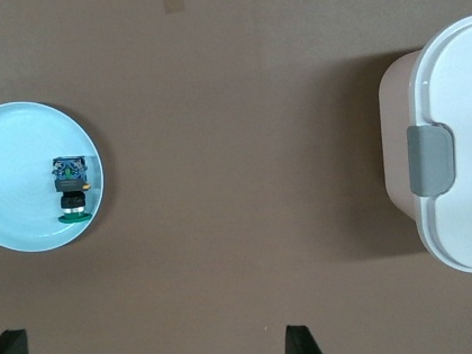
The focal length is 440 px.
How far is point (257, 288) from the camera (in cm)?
56.3
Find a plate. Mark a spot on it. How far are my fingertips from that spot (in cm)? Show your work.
Where the fingertips would meet: at (159, 334), depth ≈ 16.4 cm
Plate: at (7, 196), depth ≈ 54.3 cm
Ahead = object depth - fingertip depth = 54.3 - 16.4 = 37.9 cm
Right of the fingertips ≈ -21.4 cm
Down from the fingertips ≈ -3.0 cm
Straight-line distance = sqrt(ahead^2 + right^2 + down^2) = sqrt(37.9^2 + (-21.4)^2 + (-3.0)^2) = 43.6 cm
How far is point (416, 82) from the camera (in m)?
0.370
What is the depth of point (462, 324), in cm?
56.9
